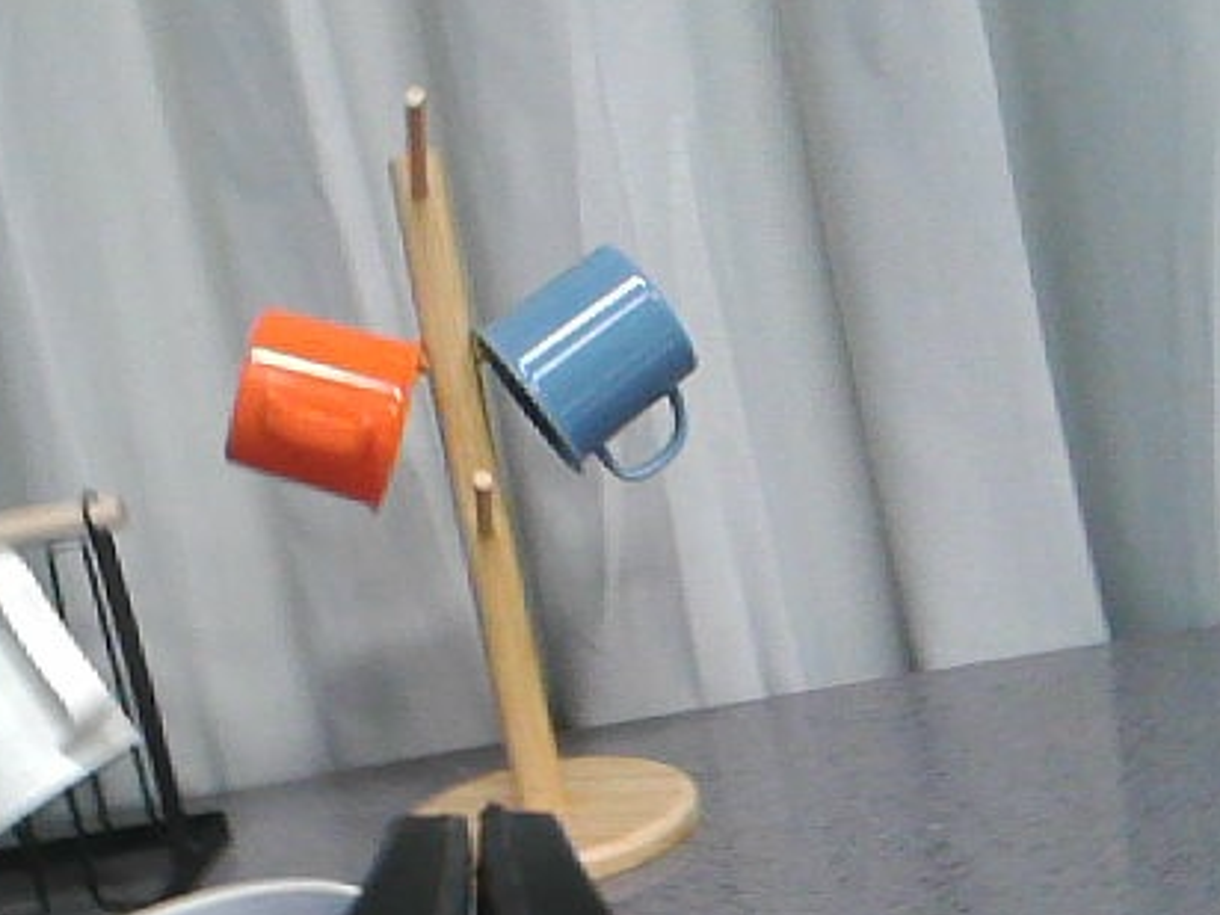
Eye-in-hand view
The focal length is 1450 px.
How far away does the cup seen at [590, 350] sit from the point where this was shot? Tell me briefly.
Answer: From the lens, the cup seen at [590, 350] is about 599 millimeters away.
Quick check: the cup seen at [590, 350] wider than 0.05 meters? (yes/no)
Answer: Yes.
